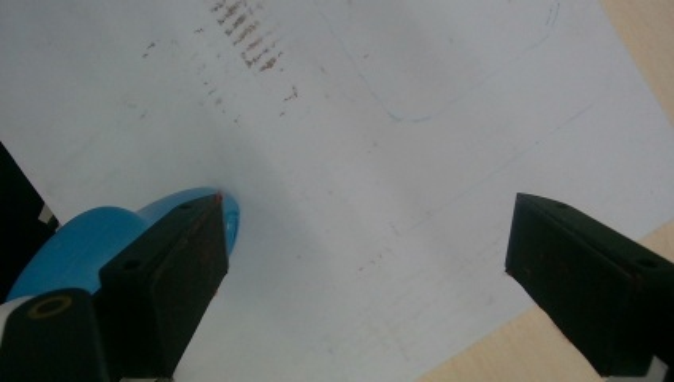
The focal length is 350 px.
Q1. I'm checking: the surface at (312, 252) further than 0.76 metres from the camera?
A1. No

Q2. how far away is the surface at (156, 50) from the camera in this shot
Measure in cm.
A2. 33.2 centimetres

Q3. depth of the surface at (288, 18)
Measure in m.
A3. 0.325 metres

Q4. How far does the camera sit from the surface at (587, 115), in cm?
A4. 31.1 centimetres

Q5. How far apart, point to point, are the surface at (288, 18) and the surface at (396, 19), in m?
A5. 0.101 metres

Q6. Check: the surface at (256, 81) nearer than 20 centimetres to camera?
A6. No

